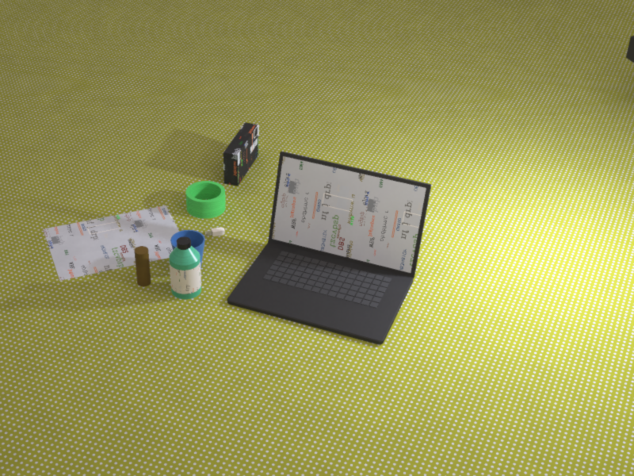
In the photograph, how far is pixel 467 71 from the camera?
3095 millimetres

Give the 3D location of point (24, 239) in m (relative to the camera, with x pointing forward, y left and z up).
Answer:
(2.292, 0.675, -0.005)

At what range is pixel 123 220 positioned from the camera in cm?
236.9

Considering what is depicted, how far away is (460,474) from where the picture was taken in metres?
1.760

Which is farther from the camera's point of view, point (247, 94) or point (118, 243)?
point (247, 94)

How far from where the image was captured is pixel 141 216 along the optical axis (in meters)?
2.383

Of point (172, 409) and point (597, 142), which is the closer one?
point (172, 409)

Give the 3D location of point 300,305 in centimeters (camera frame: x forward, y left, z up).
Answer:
(211.0, 3.5, -14.4)

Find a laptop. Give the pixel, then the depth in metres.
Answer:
[337, 248], 2.245 metres

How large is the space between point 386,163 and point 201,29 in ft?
3.288

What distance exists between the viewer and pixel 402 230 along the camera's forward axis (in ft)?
7.164

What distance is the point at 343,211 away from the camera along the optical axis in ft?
7.274

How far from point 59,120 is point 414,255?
1.151m

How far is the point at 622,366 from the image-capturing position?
78.94 inches

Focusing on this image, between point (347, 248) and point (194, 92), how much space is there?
924 millimetres

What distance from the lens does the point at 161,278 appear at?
219.0 cm

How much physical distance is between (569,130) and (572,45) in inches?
23.37

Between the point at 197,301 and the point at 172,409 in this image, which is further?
the point at 197,301
